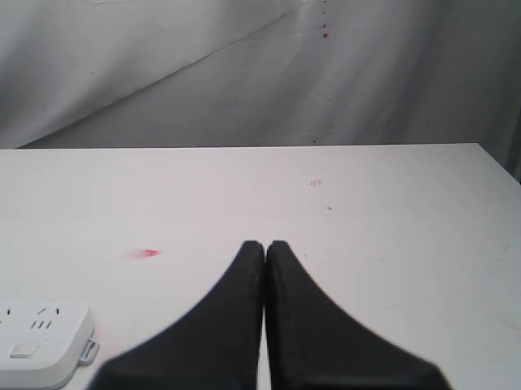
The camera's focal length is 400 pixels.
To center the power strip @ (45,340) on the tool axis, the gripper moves 16.2 centimeters to the left and 15.1 centimeters down.
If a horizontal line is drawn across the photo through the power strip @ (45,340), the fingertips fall above it.
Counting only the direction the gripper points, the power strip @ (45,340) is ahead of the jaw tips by 14.7 centimeters.
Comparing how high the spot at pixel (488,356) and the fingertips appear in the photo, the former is lower.
